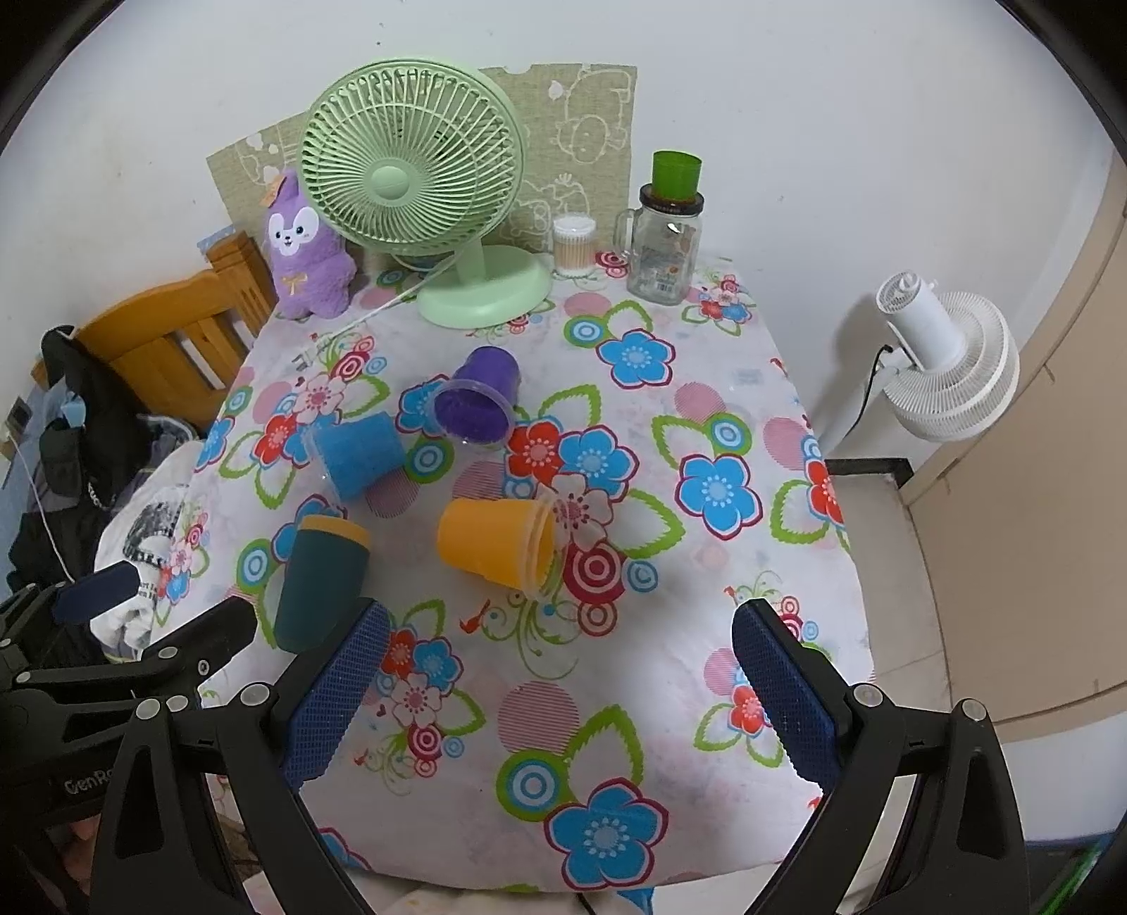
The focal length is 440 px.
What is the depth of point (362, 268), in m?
0.58
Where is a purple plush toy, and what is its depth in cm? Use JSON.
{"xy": [310, 264], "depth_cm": 45.5}
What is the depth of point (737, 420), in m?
0.41
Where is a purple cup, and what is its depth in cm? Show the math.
Pixel: (467, 411)
Opposite edges: (469, 443), (481, 347)
Size in the image = sqrt((481 - 469)^2 + (443 - 347)^2) = 97 px
True size ≈ 9.2 cm
Distance from the camera = focal length * true size / size in the image = 440 * 9.2 / 97 = 41.7 cm
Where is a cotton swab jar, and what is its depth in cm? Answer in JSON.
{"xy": [573, 230], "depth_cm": 48.0}
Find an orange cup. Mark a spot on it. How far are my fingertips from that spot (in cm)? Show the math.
Where the fingertips would meet: pixel (563, 601), depth ≈ 12.9 cm
Orange cup: pixel (502, 541), depth ≈ 28.5 cm
Ahead = object depth - fingertip depth = 28.5 - 12.9 = 15.6 cm
Right of the fingertips ≈ -3.9 cm
Down from the fingertips ≈ 0.3 cm
Distance = sqrt(ahead^2 + right^2 + down^2) = sqrt(15.6^2 + (-3.9)^2 + 0.3^2) = 16.1 cm
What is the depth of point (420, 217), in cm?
32.7
